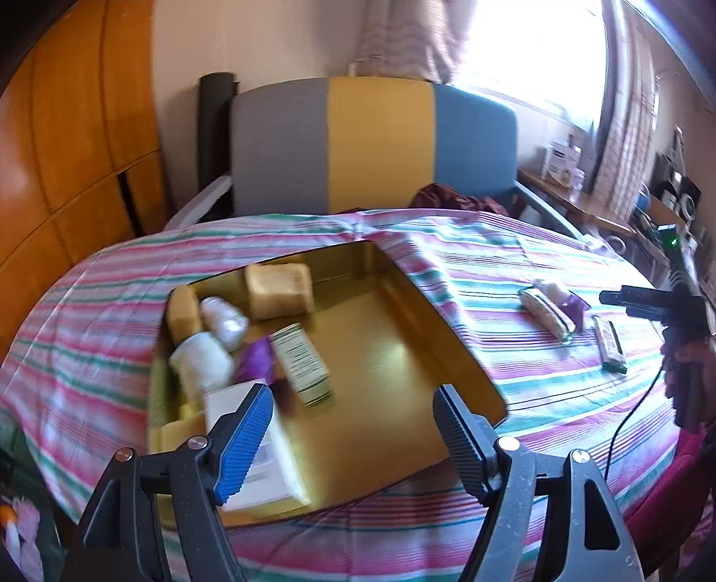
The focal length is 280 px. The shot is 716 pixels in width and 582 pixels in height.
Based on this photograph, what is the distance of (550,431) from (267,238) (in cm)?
50.8

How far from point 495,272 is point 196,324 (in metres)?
0.436

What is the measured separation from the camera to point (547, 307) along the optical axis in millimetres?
318

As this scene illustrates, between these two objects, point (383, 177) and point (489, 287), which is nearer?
point (489, 287)

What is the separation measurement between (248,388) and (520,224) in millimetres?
642

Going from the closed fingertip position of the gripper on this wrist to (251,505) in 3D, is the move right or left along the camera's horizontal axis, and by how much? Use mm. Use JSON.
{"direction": "left", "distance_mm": 62}

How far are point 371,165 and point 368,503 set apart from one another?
3.158 feet

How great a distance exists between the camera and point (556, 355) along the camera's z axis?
28.6 cm

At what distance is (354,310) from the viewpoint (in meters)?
0.335

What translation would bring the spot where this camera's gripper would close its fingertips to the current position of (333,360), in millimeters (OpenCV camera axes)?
(-19, 14, 152)

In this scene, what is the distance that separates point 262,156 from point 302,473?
100.1cm

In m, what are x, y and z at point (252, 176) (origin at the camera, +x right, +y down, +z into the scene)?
(-0.372, -0.510, 0.889)

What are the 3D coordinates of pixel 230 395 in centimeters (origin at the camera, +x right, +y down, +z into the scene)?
(-9.4, 6.3, 19.2)

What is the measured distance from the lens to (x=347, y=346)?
29.5cm

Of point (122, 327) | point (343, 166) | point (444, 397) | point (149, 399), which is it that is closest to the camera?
point (444, 397)

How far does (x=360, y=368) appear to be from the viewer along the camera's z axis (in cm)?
27.5

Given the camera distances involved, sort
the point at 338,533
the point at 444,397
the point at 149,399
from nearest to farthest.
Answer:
the point at 444,397, the point at 338,533, the point at 149,399

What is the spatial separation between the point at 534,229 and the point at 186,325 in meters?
0.710

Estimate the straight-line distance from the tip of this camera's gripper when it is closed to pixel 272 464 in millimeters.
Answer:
84

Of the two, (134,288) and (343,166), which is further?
(343,166)

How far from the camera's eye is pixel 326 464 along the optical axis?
0.204 meters

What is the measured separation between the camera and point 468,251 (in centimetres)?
45.1

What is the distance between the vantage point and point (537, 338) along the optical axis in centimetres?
30.8

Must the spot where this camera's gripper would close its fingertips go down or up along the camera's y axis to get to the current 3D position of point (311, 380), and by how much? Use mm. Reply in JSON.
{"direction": "down", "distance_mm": 21}

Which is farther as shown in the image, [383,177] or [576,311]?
[383,177]

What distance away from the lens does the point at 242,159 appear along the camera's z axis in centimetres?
85.4

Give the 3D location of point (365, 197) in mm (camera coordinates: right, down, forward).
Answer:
(50, -417, 936)
